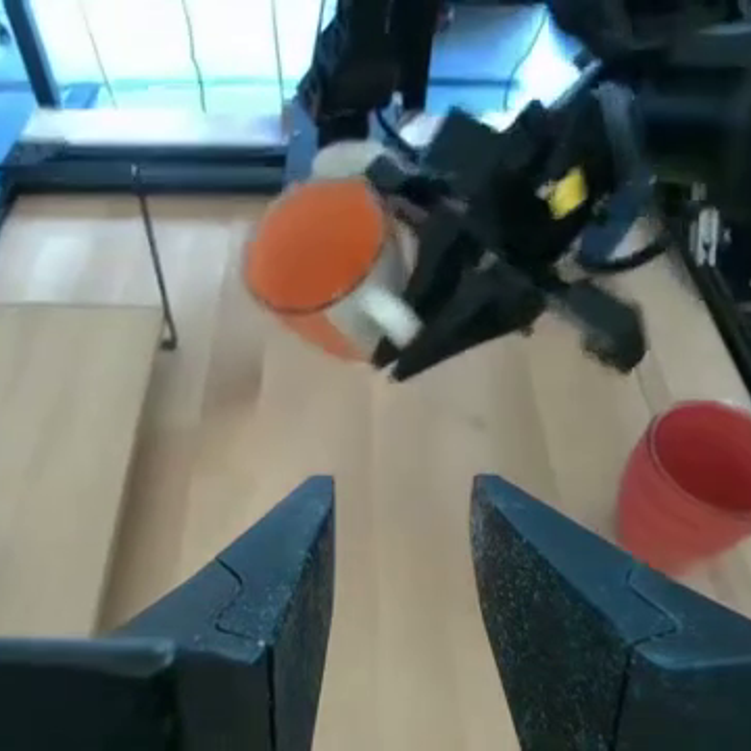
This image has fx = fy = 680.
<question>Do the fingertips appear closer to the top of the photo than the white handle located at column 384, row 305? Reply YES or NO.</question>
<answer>NO.</answer>
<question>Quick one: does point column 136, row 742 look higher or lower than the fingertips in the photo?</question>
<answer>In the photo, point column 136, row 742 appears lower than the fingertips.</answer>
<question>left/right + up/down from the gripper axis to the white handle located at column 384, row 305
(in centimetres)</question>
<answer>Move 1cm to the right and 3cm down.</answer>
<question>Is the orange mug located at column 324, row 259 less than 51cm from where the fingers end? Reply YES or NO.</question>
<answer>YES</answer>
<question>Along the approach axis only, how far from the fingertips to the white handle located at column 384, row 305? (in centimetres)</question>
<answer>25cm along the approach axis.</answer>
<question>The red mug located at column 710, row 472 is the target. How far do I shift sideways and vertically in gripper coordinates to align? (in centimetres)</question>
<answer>Move 24cm to the right and 16cm down.</answer>
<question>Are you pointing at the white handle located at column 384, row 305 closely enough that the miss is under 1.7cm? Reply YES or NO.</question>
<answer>NO</answer>
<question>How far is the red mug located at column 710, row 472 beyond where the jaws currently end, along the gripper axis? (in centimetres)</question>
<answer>About 31cm along the axis.</answer>
